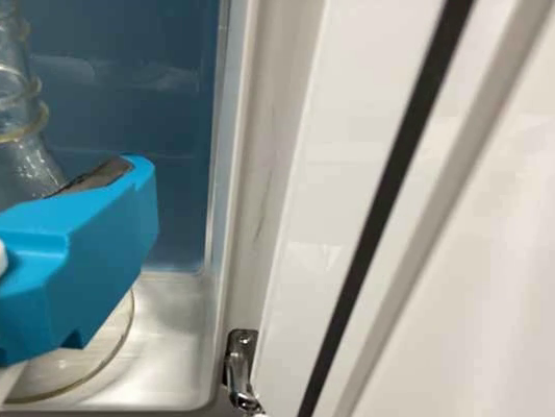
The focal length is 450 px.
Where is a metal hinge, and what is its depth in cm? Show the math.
Position in the image: (242, 341)
Edges: (238, 329), (244, 411)
Size in pixels = √((244 − 238)² + (411 − 329)²) = 82 px
True size ≈ 2.9 cm
Depth = focal length × true size / size in pixels = 450 × 2.9 / 82 = 15.9 cm
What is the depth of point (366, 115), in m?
0.084
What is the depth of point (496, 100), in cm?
6.5
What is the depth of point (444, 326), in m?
0.085
